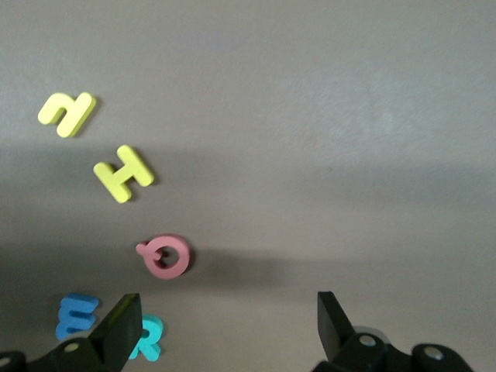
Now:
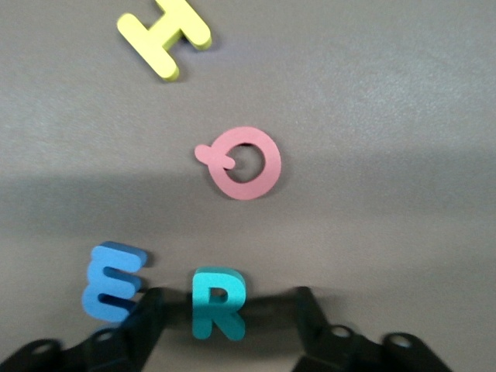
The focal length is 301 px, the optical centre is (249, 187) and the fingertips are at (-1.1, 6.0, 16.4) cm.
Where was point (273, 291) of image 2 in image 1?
[181, 333]
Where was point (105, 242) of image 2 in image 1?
[69, 294]
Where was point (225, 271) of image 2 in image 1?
[149, 318]
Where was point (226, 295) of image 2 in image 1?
[148, 333]
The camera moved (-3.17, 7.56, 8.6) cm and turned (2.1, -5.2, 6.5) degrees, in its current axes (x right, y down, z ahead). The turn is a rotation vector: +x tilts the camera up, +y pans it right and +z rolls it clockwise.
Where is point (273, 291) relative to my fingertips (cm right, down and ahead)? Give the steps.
Match in image 1: (181, 333)
Lens distortion: small
Without the rotation = (181, 333) rotated by (-2.1, 5.2, -6.5) degrees = (226, 350)
Shift in y = 350 − 291 = 59 px
Pixels from centre = 350 − 187 = 163 px
Depth = (focal length × move down − pixels from centre × move ahead) ÷ shift = (301 × 7.56 − 163 × 8.6) ÷ 59 = (2275.56 − 1401.8) ÷ 59 = 873.76 ÷ 59 = 14.8 cm
Right of the camera = (x − centre x) × depth ÷ focal length = (273 − 249) × 14.8 ÷ 301 = 1.2 cm
Down from the camera = (y − centre y) × depth ÷ focal length = (291 − 187) × 14.8 ÷ 301 = 5.1 cm
Offset = (right, down, depth) − fingertips = (1.2, 5.1, 14.8) − (-1.1, 6.0, 16.4) = (2.3, -0.9, -1.6) cm
Between the fingers? maybe
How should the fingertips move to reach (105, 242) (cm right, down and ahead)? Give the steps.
Match in image 1: (69, 294)
Lens distortion: small
Without the rotation = (69, 294) rotated by (-2.1, 5.2, -6.5) degrees = (115, 319)
Shift in y = 319 − 242 = 77 px
Pixels from centre = 319 − 187 = 132 px
Depth = (focal length × move down − pixels from centre × move ahead) ÷ shift = (301 × 7.56 − 132 × 8.6) ÷ 77 = (2275.56 − 1135.2) ÷ 77 = 1140.36 ÷ 77 = 14.8 cm
Right of the camera = (x − centre x) × depth ÷ focal length = (105 − 249) × 14.8 ÷ 301 = -7.1 cm
Down from the camera = (y − centre y) × depth ÷ focal length = (242 − 187) × 14.8 ÷ 301 = 2.7 cm
Offset = (right, down, depth) − fingertips = (-7.1, 2.7, 14.8) − (-1.1, 6.0, 16.4) = (-6.0, -3.3, -1.6) cm
Between the fingers? no
